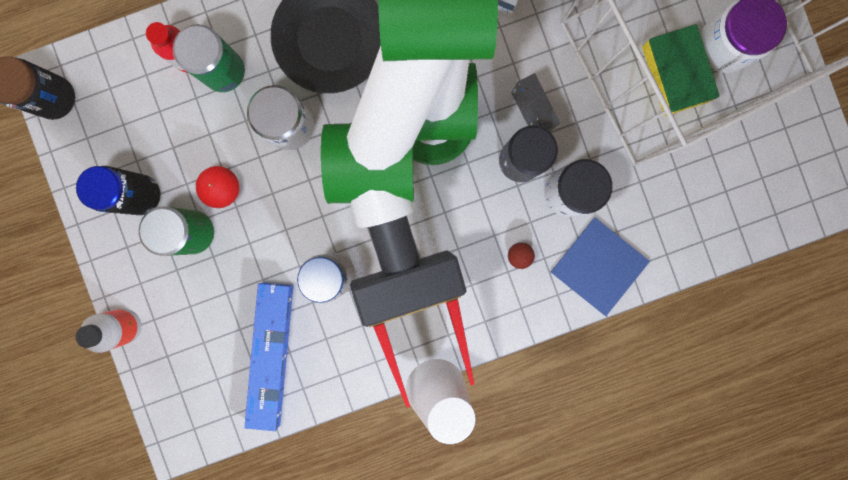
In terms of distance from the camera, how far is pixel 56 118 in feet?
3.320

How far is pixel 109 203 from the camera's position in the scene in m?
0.882

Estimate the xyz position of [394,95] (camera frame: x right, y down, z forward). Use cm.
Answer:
(-3.0, -14.5, 68.4)

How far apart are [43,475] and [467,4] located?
1825 mm

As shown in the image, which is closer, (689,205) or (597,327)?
(689,205)

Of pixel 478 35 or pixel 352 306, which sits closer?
pixel 478 35

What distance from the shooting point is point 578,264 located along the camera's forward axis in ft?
3.335

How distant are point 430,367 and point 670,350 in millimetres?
1135

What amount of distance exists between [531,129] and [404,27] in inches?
13.51

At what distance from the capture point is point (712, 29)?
96.8cm

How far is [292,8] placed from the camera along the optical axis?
1.010 m

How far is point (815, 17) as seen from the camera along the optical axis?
1828mm

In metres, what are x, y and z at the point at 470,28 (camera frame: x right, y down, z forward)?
(0.041, -0.186, 0.601)

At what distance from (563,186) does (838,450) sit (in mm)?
1445

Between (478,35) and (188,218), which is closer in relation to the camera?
(478,35)

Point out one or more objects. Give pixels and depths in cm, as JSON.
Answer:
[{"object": "ball", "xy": [521, 255], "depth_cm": 98.3}, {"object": "bottle", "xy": [109, 330], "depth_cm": 93.3}]

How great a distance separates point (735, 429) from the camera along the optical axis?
5.989 feet

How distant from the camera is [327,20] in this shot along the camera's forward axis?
1019mm
